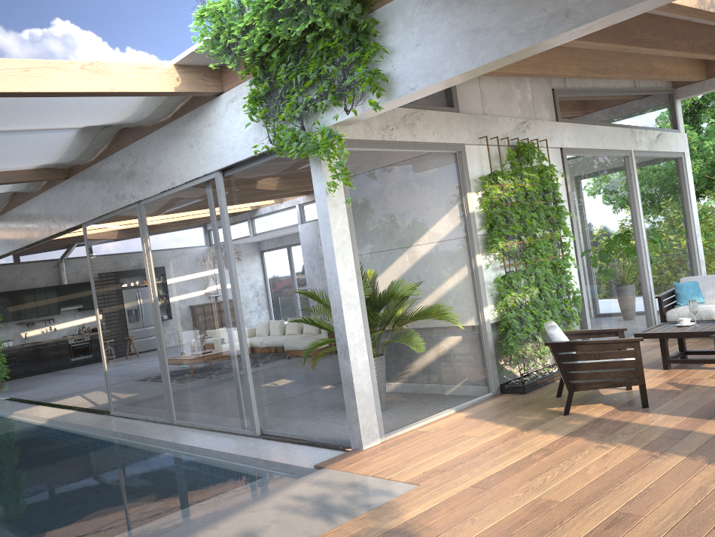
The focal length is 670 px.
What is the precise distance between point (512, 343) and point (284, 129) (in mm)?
3197

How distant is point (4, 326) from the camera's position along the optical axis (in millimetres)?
17742

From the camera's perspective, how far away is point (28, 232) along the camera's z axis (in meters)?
11.1

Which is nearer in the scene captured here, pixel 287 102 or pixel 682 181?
pixel 287 102

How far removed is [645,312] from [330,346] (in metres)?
5.72

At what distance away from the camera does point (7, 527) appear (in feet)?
17.1

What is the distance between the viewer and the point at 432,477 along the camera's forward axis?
4.63 m

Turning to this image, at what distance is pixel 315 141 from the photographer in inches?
211

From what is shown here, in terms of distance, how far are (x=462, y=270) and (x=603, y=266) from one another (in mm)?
2999

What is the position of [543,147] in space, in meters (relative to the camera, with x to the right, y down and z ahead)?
(2.25, -1.46, 8.10)

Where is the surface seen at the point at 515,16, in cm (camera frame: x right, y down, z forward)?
(98, -156, 414)

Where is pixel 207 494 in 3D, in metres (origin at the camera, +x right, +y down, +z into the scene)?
(-1.20, 1.80, 5.31)

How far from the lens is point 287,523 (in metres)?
4.18

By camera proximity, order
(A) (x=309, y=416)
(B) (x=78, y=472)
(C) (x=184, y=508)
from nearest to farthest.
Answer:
(C) (x=184, y=508) < (A) (x=309, y=416) < (B) (x=78, y=472)

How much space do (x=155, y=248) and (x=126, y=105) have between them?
6.00 ft

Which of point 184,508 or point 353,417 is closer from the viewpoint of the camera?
point 184,508

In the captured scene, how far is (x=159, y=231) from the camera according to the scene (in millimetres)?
7827

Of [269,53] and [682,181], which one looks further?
[682,181]

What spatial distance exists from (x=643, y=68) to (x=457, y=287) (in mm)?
4669

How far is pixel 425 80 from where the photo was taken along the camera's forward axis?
4705 millimetres

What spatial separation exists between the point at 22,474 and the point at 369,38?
560 centimetres

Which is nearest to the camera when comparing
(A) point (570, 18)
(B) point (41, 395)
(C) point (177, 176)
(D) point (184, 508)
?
(A) point (570, 18)

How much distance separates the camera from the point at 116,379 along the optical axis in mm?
9198
